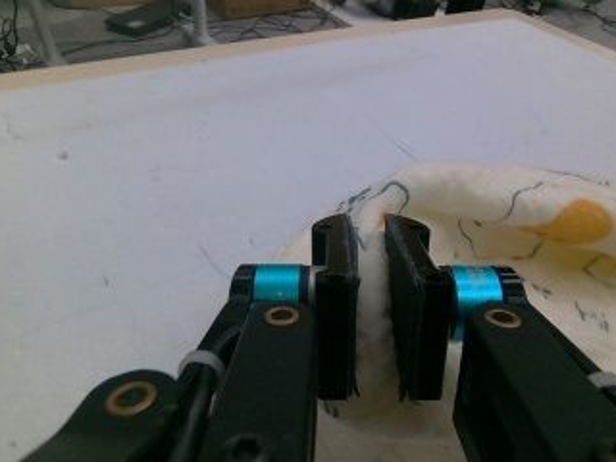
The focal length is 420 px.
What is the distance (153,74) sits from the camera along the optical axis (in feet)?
1.06

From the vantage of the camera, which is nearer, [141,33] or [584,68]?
[584,68]

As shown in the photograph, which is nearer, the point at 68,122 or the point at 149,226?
the point at 149,226

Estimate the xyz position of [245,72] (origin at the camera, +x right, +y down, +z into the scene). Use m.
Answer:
(-0.050, -0.127, 0.337)

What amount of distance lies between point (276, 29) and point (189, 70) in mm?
2008

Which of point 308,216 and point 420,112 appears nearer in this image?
point 308,216

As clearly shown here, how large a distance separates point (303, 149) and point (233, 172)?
48 mm

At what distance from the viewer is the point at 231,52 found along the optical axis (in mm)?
362

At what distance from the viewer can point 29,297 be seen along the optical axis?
176 millimetres

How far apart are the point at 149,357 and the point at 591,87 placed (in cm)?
42.6

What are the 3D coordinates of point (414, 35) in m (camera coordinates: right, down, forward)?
(0.112, -0.204, 0.431)

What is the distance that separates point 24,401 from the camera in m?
0.15

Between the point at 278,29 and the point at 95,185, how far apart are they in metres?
2.15

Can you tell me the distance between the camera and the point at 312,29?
2159mm

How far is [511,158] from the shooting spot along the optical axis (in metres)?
0.28

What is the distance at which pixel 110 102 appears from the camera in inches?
11.40

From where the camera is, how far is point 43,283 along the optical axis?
18.1 cm

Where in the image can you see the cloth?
[591, 239]
